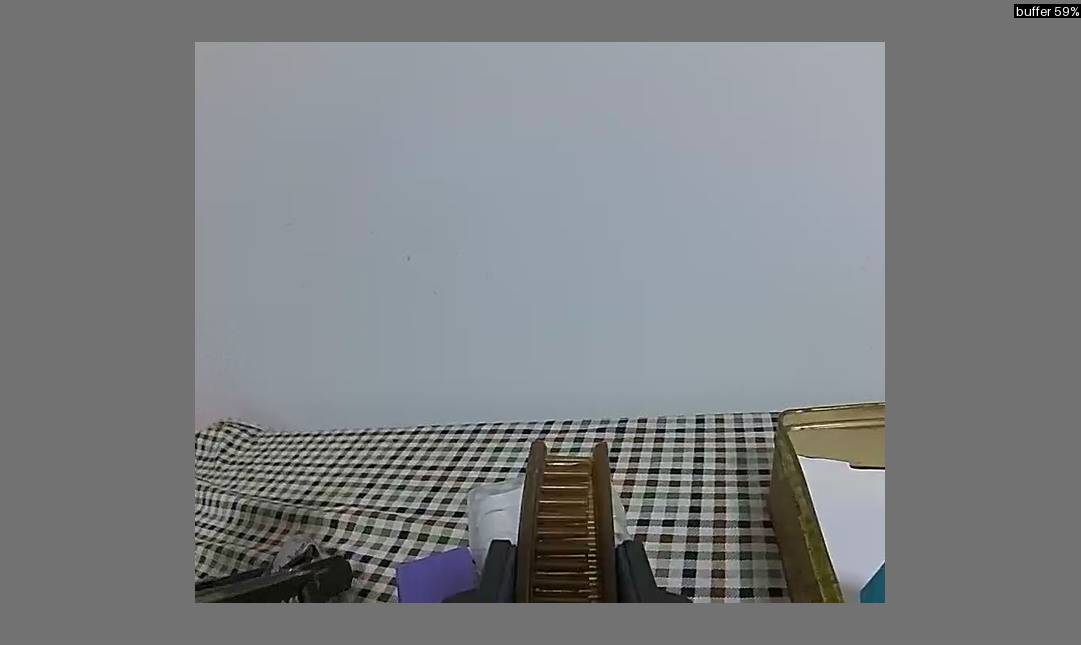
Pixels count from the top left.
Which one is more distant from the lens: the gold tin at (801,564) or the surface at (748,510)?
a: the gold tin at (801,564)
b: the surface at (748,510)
b
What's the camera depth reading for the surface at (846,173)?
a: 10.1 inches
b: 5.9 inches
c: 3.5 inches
a
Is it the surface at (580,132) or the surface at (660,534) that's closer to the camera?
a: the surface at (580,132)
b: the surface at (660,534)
b
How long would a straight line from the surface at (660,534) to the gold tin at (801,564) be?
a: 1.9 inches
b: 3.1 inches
b
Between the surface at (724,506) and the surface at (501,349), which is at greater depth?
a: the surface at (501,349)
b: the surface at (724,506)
a
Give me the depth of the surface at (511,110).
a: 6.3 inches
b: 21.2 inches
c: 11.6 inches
c
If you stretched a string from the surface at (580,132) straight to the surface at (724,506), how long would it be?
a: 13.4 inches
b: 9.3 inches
b
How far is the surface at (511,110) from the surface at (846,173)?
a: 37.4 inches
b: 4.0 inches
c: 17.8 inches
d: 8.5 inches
d
